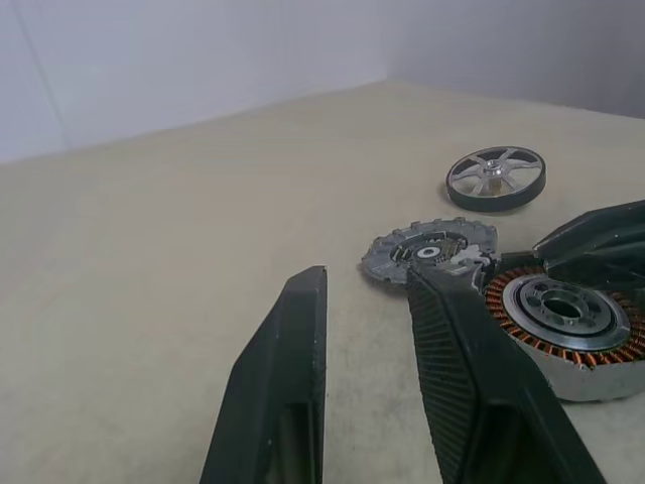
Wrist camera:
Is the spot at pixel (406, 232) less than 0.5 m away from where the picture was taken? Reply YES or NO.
YES

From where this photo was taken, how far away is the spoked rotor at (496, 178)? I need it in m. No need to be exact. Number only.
0.34

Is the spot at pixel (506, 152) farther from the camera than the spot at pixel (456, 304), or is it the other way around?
spot at pixel (506, 152)

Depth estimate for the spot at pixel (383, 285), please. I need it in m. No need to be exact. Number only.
0.24

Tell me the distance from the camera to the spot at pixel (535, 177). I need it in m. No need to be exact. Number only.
0.32

